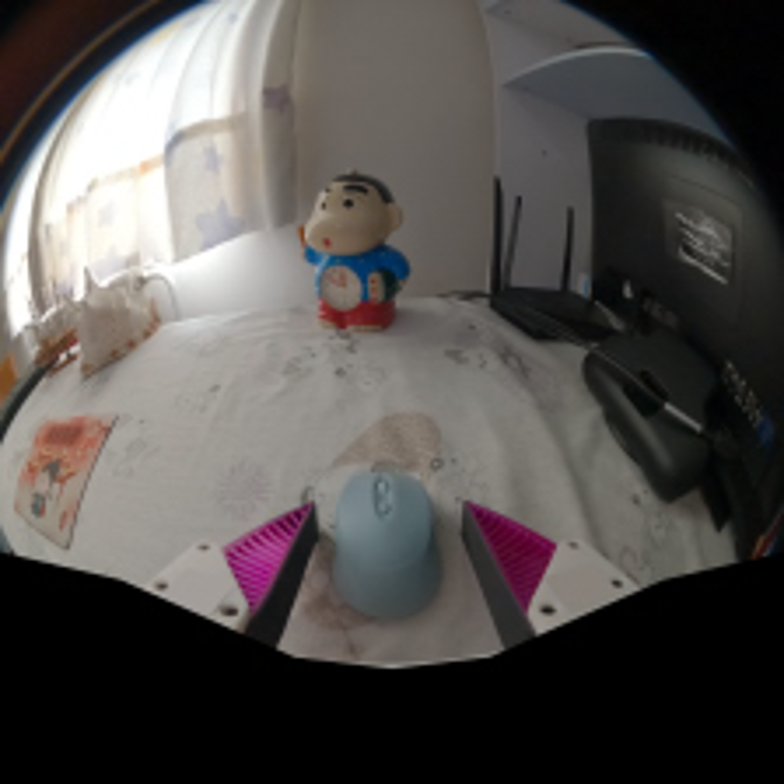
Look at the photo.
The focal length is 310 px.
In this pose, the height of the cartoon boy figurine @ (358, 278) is 197 mm.
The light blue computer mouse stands 33 mm high.
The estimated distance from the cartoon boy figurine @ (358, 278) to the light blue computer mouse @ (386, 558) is 320 mm.
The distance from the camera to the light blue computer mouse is 146 mm.
